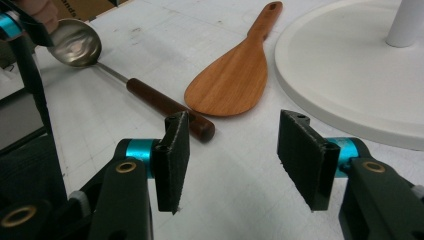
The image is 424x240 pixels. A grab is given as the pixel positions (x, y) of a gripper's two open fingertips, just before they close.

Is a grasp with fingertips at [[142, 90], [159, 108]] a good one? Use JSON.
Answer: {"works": false, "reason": "too_narrow"}

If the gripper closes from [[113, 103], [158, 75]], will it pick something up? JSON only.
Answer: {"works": true}

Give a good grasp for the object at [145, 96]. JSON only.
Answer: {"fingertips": [[138, 112], [167, 89]]}

